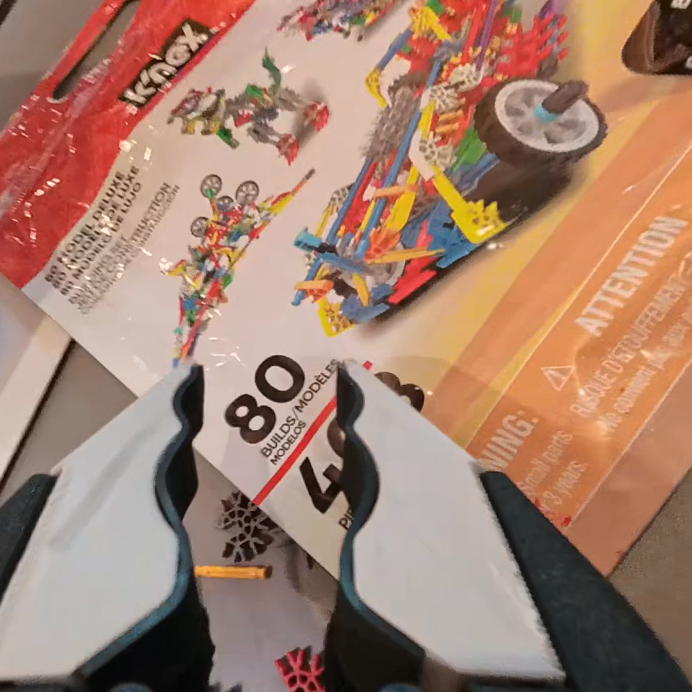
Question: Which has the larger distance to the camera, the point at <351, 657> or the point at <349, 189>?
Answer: point at <349, 189>

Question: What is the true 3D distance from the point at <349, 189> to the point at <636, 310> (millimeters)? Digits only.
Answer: 105

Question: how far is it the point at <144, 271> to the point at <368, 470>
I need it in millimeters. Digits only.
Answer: 160

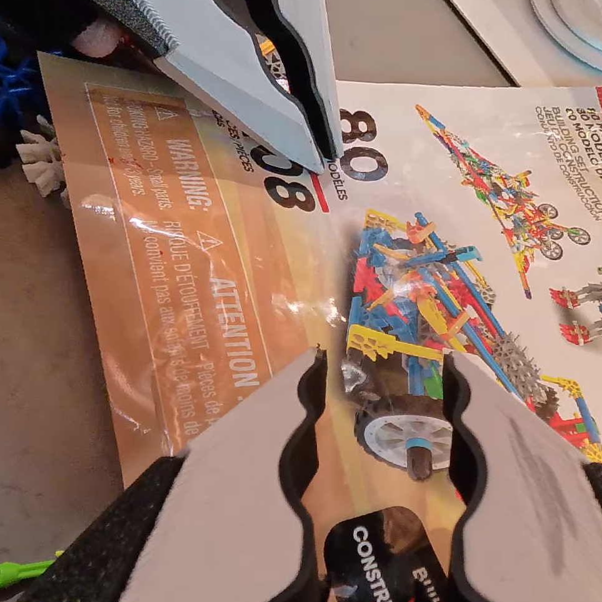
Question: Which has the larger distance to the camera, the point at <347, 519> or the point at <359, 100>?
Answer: point at <359, 100>

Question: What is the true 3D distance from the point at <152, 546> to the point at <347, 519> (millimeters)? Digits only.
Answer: 77

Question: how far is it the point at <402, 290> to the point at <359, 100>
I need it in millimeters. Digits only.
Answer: 91

